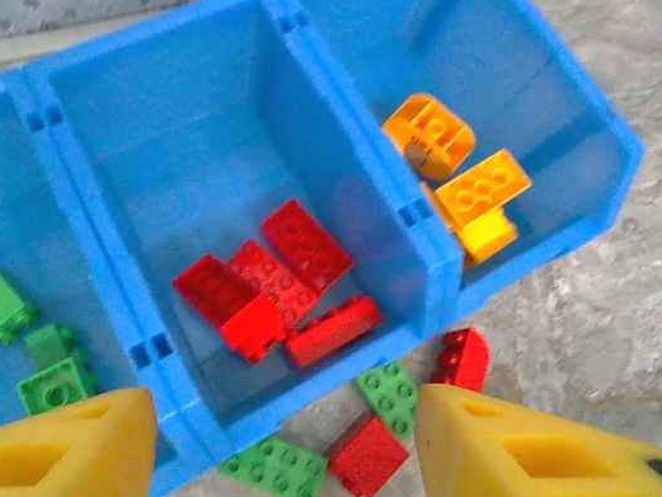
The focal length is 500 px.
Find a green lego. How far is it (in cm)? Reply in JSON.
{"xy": [275, 467], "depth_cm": 30.8}
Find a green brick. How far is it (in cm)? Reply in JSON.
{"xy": [388, 385], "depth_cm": 33.1}
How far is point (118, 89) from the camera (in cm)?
31.4
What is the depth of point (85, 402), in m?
0.08
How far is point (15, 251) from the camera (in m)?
0.35
